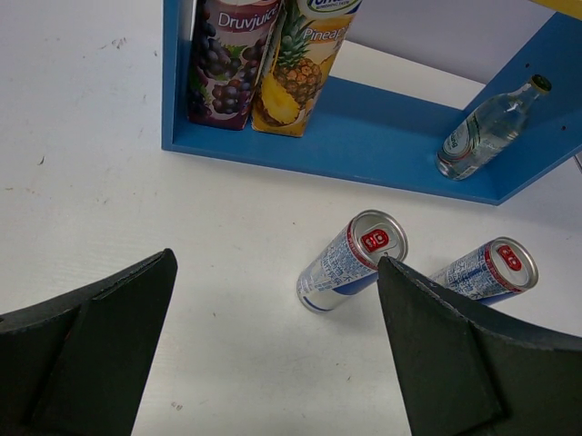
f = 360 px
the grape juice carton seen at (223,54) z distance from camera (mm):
349
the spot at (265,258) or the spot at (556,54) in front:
spot at (265,258)
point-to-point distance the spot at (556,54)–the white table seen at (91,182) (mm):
600
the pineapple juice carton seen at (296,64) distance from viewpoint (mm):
373
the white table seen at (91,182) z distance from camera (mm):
374
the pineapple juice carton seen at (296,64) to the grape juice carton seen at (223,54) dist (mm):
76
